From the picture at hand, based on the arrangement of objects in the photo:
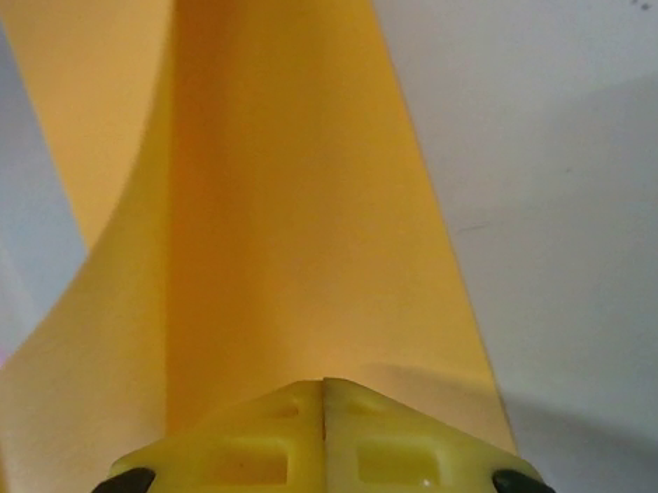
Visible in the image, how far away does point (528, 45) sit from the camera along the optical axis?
64mm

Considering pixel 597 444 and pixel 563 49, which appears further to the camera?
pixel 597 444

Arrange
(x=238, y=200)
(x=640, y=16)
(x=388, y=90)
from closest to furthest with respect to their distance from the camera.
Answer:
(x=640, y=16), (x=388, y=90), (x=238, y=200)

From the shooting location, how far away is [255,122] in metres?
0.097

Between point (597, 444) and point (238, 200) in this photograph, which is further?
point (238, 200)

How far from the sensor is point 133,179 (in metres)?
0.136

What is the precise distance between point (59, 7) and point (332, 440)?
0.114m

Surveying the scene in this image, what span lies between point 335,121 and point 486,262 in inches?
1.25

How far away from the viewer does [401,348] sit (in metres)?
0.102

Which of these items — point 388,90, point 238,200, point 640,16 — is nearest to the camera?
point 640,16

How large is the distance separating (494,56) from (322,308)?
6.1 centimetres

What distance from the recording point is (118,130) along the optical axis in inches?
5.20

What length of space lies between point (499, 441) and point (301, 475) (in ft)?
0.157

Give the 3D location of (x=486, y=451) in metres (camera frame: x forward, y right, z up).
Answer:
(0.070, 0.019, -0.025)

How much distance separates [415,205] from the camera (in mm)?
85

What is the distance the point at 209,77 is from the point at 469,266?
0.057 metres

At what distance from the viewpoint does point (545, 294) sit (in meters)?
0.079

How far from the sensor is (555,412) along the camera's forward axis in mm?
88

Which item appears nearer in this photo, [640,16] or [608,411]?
[640,16]

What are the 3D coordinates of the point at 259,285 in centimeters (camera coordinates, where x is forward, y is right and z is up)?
(12.0, -1.5, -0.8)

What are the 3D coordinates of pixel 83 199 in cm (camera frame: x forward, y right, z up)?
(16.5, -7.5, 1.4)

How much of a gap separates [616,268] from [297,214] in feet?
0.175

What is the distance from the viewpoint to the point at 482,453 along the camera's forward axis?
0.227 ft
